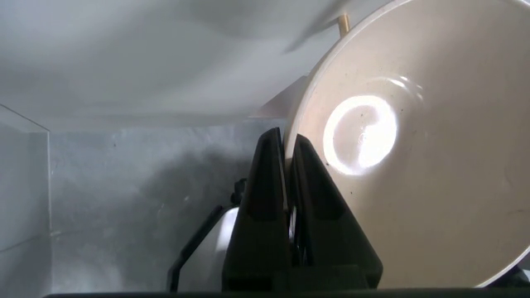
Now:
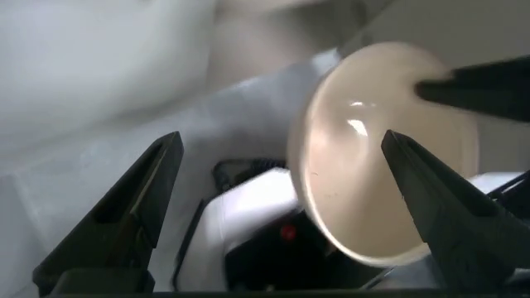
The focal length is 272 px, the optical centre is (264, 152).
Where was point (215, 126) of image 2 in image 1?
[235, 147]
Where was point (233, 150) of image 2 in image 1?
[244, 172]
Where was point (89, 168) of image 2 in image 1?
[116, 148]
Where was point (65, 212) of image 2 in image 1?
[80, 181]
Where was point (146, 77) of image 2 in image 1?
[228, 94]
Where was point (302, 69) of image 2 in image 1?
hidden
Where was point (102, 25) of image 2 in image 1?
[246, 57]
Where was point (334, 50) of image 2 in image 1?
hidden
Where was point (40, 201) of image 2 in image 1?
[61, 164]
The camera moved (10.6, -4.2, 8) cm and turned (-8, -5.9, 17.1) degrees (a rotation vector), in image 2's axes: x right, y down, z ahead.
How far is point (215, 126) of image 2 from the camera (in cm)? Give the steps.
Same point in image 1: (235, 147)
Lens distortion: small
With the camera's turn undone = (235, 147) rotated by (8, 5.9, -17.1) degrees = (257, 114)
Shift in x = 257 - 215 = 42 px
Pixels from centre = 257 - 264 = -7 px
Depth = (focal length * move right - pixels from centre * move ahead) / shift = (272 * 10.6 - (-7) * 8) / 42 = (2883.2 - (-56)) / 42 = 2939.2 / 42 = 70.0 cm
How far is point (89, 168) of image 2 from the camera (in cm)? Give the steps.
Same point in image 1: (116, 148)
Lens distortion: small
With the camera's turn undone = (116, 148) rotated by (8, 5.9, -17.1) degrees = (150, 149)
Shift in x = 150 - 89 = 61 px
Pixels from centre = 150 - 264 = -114 px
Depth = (focal length * move right - pixels from centre * move ahead) / shift = (272 * 10.6 - (-114) * 8) / 61 = (2883.2 - (-912)) / 61 = 3795.2 / 61 = 62.2 cm
